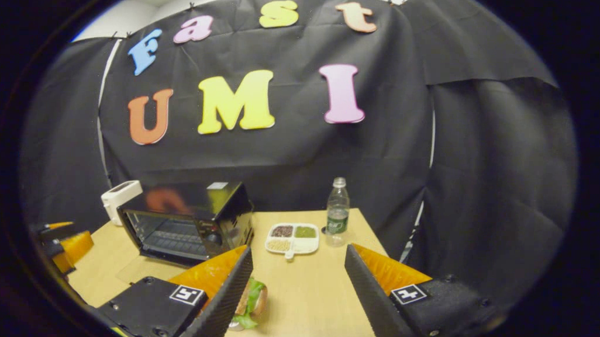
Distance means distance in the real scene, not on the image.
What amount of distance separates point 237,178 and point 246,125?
261 millimetres

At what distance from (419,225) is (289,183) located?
710mm

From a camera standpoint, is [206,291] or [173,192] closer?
[206,291]

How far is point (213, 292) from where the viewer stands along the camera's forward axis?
0.228ft

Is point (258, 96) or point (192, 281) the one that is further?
point (258, 96)

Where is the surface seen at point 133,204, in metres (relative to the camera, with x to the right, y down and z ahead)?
(-0.468, 0.111, 0.363)

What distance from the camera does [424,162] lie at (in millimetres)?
754

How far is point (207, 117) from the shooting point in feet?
2.385

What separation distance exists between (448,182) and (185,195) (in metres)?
0.951

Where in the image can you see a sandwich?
(251, 305)

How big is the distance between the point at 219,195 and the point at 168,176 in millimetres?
535

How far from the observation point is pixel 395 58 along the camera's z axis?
2.151 ft

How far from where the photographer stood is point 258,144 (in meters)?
0.757

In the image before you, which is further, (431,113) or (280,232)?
(431,113)

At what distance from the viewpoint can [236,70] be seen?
0.692 meters

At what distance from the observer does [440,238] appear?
60.5 centimetres

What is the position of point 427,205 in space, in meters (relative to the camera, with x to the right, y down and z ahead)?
(0.619, 0.197, 0.737)

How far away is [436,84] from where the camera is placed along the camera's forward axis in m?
0.584
